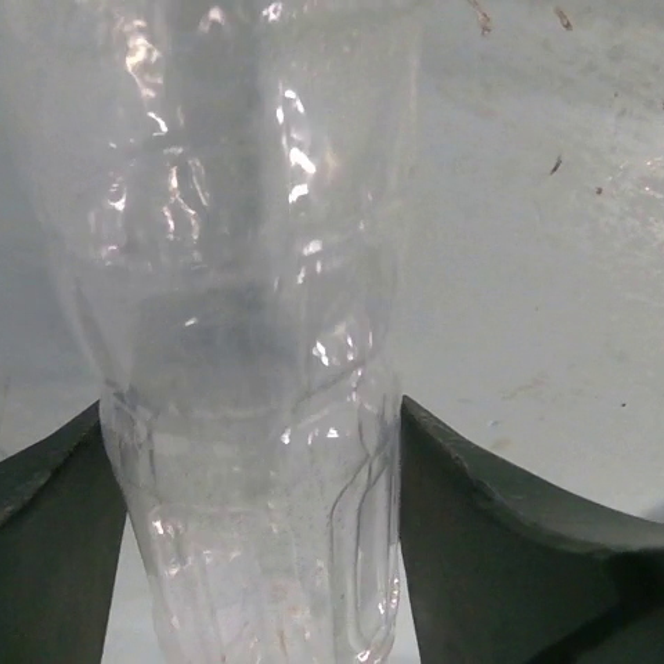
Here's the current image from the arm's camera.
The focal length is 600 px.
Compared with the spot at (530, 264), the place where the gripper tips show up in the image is lower.
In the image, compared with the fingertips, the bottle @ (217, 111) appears higher.
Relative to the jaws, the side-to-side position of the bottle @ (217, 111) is 0.9 centimeters left.
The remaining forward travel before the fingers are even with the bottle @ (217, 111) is 3.5 centimeters.
